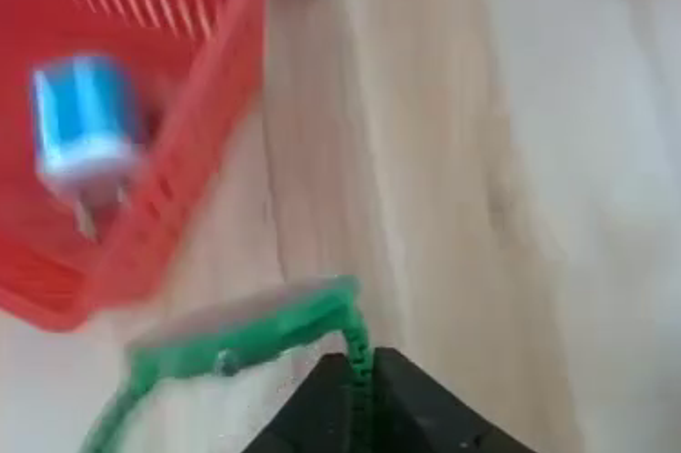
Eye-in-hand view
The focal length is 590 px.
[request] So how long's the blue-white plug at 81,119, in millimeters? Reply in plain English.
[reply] At full length, the blue-white plug at 81,119 measures close to 54 mm.
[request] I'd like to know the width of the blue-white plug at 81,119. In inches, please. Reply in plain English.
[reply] Side to side, the width of the blue-white plug at 81,119 is about 1.1 in.
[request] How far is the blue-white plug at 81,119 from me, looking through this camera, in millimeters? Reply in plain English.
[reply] The blue-white plug at 81,119 appears at a camera distance of 167 mm.
